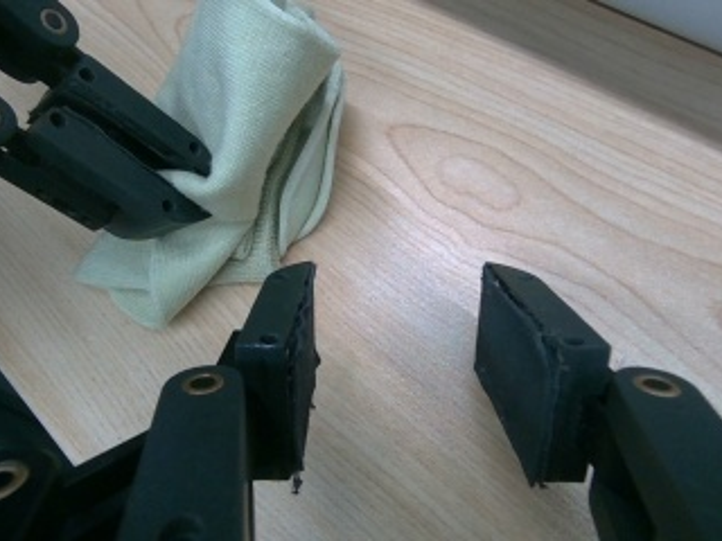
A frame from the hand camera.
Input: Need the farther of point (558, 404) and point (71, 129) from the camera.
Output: point (71, 129)
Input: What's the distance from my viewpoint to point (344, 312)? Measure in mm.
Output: 133 millimetres
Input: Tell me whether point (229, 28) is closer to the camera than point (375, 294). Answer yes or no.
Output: yes
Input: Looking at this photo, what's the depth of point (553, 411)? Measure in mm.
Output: 72 millimetres
